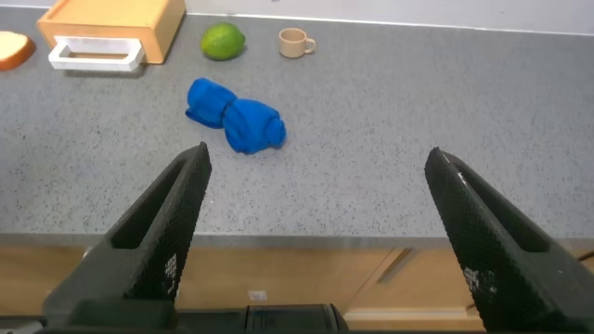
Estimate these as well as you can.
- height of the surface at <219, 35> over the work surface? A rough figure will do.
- 5 cm
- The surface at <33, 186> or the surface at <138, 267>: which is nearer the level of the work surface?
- The surface at <33, 186>
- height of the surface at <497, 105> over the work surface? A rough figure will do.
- 0 cm
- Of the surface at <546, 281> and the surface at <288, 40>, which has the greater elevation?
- The surface at <546, 281>
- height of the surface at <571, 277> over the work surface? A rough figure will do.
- 30 cm
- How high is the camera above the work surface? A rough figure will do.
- 36 cm
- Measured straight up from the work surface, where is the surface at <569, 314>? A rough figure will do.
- 30 cm
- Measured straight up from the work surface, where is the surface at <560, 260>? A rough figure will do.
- 29 cm
